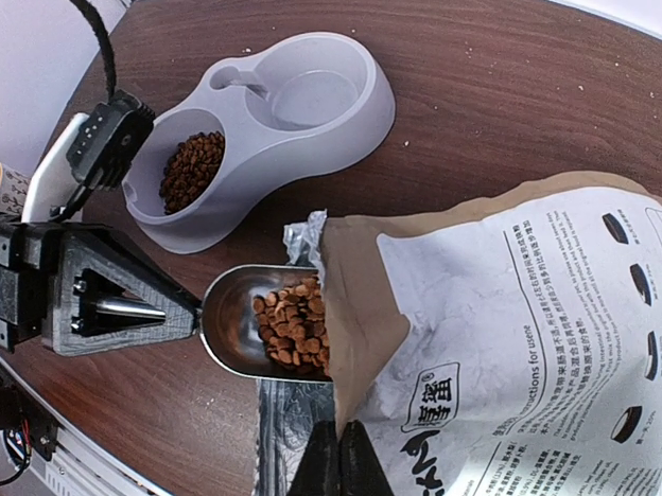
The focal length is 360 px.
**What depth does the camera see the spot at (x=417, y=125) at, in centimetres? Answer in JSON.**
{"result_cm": 33.7}

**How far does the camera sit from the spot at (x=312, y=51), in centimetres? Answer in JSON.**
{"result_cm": 34.4}

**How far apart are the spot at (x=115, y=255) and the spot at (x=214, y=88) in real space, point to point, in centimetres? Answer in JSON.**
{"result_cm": 25.6}

